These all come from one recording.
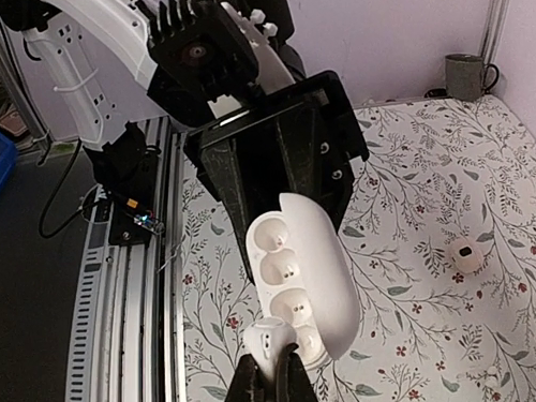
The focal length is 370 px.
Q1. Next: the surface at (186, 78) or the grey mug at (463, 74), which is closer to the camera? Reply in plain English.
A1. Out of the surface at (186, 78) and the grey mug at (463, 74), closest to the camera is the surface at (186, 78).

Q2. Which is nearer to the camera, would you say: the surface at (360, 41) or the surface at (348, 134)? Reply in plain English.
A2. The nearer to the camera, of the surface at (360, 41) and the surface at (348, 134), is the surface at (348, 134).

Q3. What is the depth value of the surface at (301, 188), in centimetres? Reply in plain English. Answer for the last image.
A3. The surface at (301, 188) has a depth from the camera of 16.3 cm.

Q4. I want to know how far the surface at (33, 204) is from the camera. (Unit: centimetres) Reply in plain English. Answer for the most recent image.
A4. From where the picture was taken, the surface at (33, 204) is about 61.5 cm away.

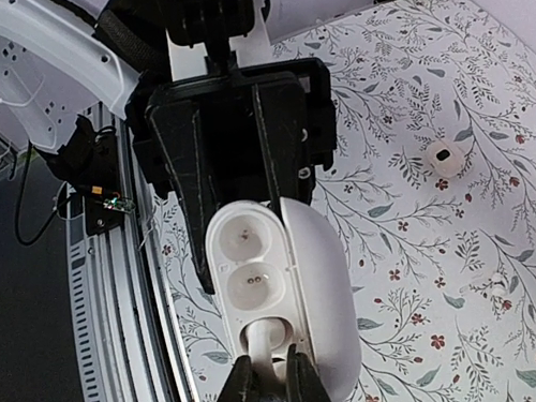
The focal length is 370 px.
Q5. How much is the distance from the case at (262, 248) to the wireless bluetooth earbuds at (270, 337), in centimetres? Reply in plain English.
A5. The distance separating the case at (262, 248) and the wireless bluetooth earbuds at (270, 337) is roughly 2.6 cm.

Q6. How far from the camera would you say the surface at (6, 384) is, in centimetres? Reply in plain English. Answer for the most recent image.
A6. As far as I can tell, the surface at (6, 384) is 43.9 cm from the camera.

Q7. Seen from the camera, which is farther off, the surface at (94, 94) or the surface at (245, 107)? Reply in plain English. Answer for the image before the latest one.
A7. Measured from the camera, the farther of the surface at (94, 94) and the surface at (245, 107) is the surface at (94, 94).

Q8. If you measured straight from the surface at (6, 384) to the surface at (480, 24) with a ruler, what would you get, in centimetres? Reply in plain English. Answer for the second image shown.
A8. The surface at (480, 24) lies at a distance from the surface at (6, 384) of about 104.5 cm.

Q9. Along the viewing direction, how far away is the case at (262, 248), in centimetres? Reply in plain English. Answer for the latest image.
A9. Along the camera's viewing axis, the case at (262, 248) is 10.5 cm out.

